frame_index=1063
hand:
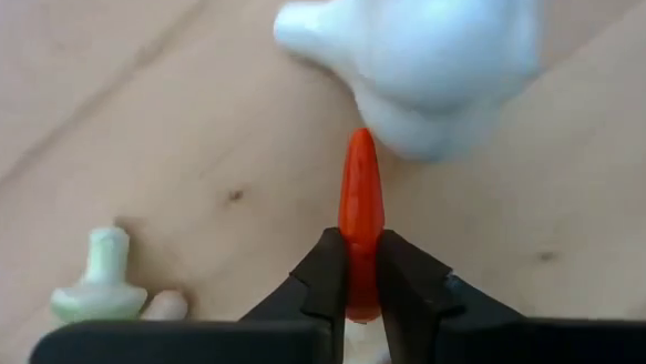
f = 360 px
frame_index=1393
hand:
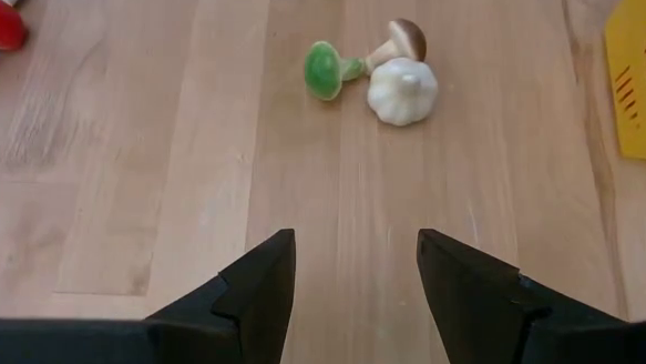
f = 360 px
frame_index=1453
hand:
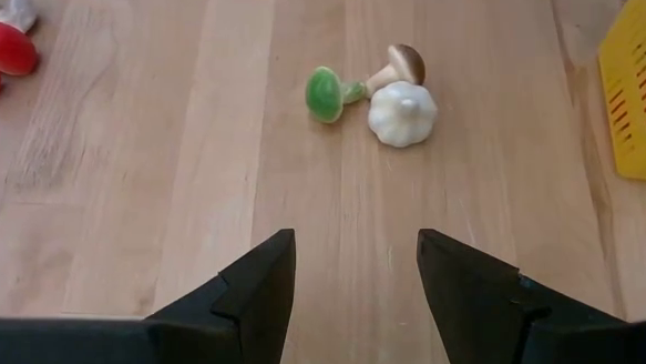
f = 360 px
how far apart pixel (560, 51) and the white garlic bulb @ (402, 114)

12.9 cm

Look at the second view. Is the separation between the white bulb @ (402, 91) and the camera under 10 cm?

no

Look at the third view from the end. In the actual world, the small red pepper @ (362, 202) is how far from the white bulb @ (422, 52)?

4.0 cm

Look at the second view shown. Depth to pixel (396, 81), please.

18.4 cm

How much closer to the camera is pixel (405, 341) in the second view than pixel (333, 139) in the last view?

4.1 cm

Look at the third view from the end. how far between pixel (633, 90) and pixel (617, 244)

5.5 cm

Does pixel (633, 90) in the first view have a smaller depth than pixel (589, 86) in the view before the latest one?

yes

